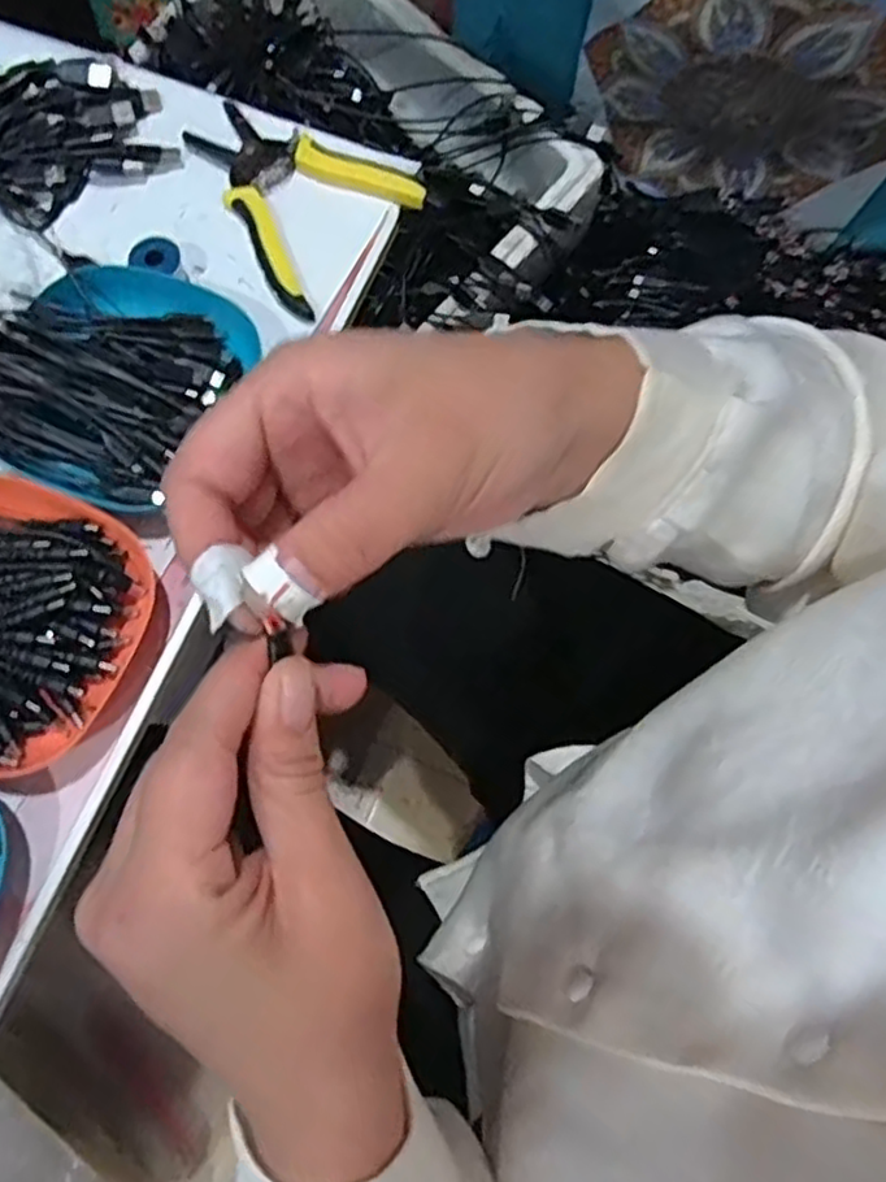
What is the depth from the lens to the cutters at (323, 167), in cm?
51.1
